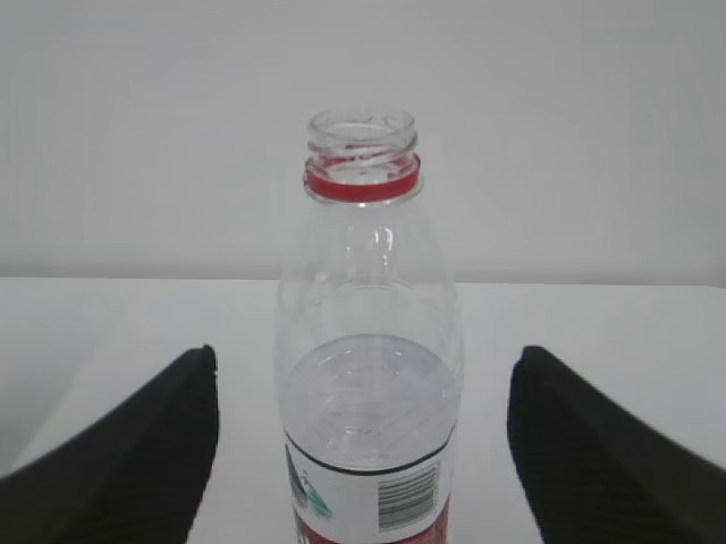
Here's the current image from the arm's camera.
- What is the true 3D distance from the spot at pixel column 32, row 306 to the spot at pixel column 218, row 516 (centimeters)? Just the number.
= 27.0
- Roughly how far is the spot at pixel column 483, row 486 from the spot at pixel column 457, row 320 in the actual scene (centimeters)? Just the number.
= 14.7
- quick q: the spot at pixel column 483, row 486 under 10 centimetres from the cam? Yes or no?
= No
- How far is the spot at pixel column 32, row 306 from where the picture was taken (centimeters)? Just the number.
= 45.3
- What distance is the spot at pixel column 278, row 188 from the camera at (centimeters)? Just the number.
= 44.6
